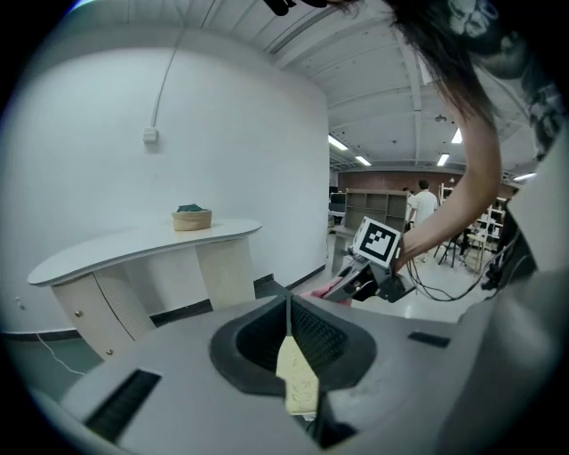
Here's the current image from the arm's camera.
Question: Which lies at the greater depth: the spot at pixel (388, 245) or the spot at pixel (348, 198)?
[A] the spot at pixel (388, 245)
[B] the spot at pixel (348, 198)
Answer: [B] the spot at pixel (348, 198)

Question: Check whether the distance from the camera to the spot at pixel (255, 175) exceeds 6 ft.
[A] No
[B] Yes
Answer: [A] No

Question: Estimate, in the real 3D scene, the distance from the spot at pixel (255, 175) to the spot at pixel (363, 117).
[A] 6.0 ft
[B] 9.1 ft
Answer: [B] 9.1 ft

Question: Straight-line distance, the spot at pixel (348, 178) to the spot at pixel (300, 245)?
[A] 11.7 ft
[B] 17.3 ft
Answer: [B] 17.3 ft

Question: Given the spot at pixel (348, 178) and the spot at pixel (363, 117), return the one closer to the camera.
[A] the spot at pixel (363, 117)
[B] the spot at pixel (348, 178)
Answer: [A] the spot at pixel (363, 117)

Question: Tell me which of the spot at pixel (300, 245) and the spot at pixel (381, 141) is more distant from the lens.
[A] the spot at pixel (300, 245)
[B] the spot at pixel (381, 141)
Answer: [B] the spot at pixel (381, 141)

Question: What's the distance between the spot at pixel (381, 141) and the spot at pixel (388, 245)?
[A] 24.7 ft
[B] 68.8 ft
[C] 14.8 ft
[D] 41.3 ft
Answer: [C] 14.8 ft

